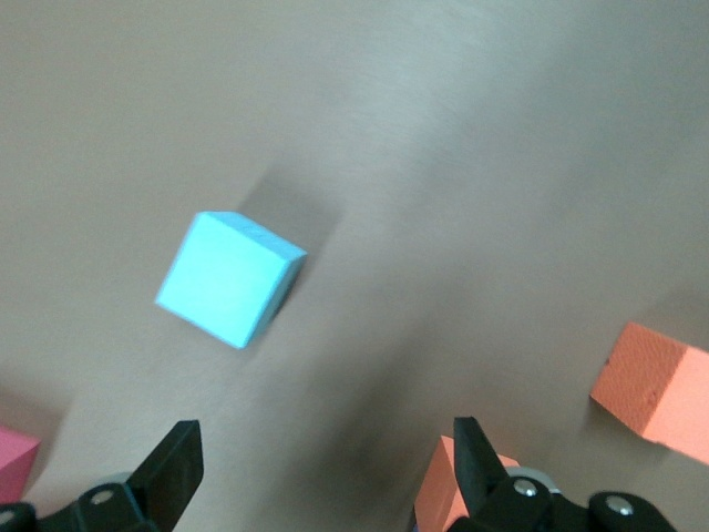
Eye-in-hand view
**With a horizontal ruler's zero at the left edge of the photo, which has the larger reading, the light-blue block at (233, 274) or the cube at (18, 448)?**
the light-blue block

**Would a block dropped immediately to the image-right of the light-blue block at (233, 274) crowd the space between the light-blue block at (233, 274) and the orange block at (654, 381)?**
yes

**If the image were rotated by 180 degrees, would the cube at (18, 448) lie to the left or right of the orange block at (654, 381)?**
right

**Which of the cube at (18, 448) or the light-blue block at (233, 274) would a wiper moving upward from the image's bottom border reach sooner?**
the cube

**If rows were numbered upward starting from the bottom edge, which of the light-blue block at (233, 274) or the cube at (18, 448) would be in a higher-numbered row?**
the light-blue block

